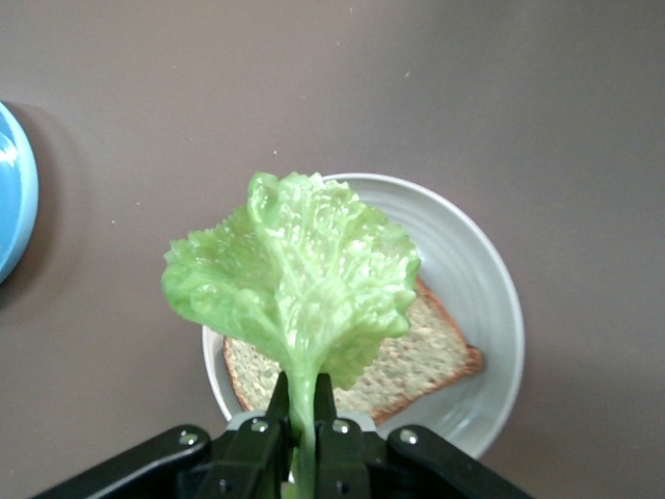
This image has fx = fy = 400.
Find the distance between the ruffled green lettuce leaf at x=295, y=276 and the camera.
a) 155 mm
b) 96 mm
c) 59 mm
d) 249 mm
a
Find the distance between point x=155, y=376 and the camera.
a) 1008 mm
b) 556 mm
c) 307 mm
c
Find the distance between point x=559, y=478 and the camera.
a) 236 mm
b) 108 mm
a
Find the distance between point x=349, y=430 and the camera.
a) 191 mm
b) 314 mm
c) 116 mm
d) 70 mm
c
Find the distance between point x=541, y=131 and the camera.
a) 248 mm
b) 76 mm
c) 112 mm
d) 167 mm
a
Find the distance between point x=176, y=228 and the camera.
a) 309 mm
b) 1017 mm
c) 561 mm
a
